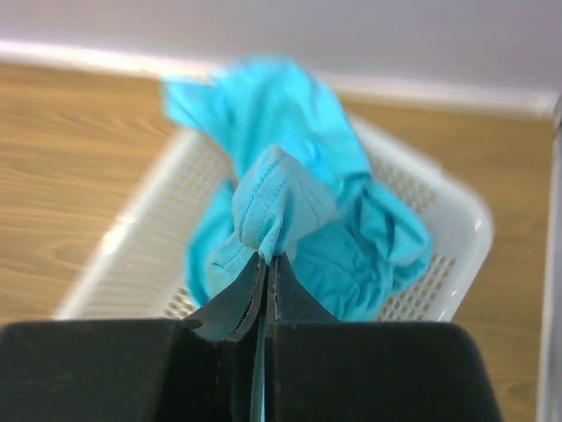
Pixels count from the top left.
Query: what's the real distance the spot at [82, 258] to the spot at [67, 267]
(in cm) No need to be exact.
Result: roughly 2 cm
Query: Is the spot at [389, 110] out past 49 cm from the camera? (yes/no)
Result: no
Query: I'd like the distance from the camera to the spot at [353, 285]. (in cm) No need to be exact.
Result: roughly 32 cm
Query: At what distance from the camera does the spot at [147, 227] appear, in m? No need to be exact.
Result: roughly 0.31 m
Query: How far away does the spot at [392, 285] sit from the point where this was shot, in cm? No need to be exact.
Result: roughly 32 cm
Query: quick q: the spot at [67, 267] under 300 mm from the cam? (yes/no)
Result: no
